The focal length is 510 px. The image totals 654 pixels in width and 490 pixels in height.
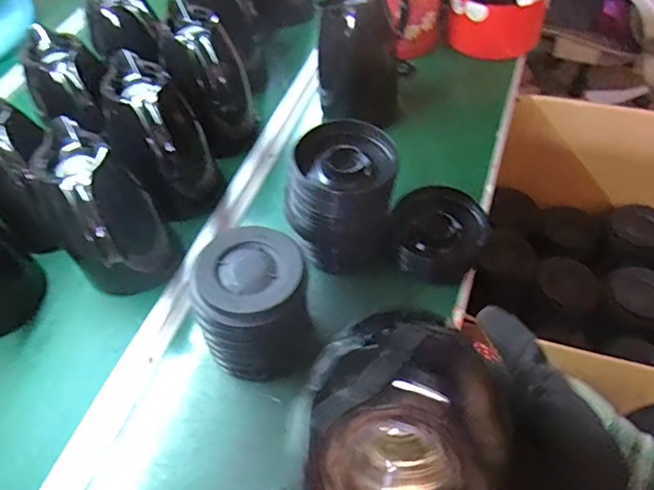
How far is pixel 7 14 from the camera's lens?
980 millimetres

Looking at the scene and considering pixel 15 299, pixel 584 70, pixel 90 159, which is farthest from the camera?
pixel 584 70

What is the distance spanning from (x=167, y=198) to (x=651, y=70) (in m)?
1.39

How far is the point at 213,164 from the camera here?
76.7 cm

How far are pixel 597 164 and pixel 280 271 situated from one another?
0.86m

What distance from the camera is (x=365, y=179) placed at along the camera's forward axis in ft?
1.98

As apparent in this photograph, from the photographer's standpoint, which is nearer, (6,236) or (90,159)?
(90,159)

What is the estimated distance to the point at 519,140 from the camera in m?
1.03

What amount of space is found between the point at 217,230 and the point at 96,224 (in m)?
0.23

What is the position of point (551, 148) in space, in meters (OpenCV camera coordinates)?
(0.441, -0.191, 1.007)

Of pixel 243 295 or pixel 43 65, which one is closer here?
pixel 243 295

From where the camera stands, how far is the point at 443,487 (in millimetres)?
206

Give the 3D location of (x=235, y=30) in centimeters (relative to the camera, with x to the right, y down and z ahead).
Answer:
(-15.4, -36.0, 85.8)

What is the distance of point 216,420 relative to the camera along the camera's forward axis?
1.898ft

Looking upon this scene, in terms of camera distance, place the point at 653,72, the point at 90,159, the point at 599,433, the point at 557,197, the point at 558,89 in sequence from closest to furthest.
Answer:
the point at 599,433 < the point at 90,159 < the point at 557,197 < the point at 653,72 < the point at 558,89

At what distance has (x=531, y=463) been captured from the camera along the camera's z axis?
0.32 meters

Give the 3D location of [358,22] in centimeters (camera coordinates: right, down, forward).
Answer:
(4.5, -31.7, 72.8)

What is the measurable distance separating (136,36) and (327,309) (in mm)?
520

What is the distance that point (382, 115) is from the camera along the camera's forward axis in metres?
0.81

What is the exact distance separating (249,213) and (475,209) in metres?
0.32

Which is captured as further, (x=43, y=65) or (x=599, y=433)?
(x=43, y=65)

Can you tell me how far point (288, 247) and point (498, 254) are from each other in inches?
22.41

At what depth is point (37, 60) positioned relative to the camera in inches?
27.22
